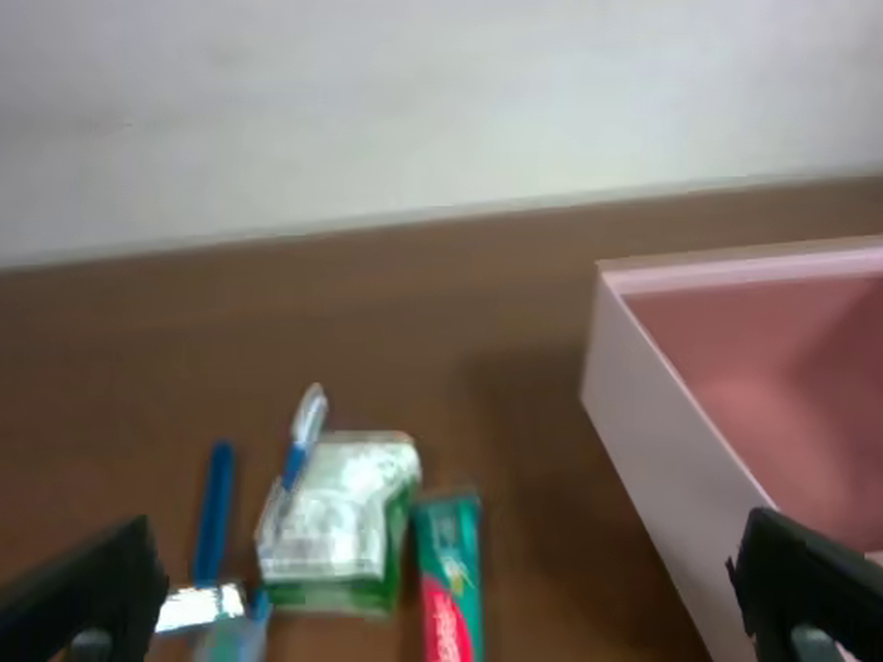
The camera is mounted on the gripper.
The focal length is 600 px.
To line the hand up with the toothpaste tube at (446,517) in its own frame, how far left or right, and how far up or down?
Shift 0.003 m to the left and 0.135 m down.

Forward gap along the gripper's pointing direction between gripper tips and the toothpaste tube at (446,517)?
0.148 m or so.

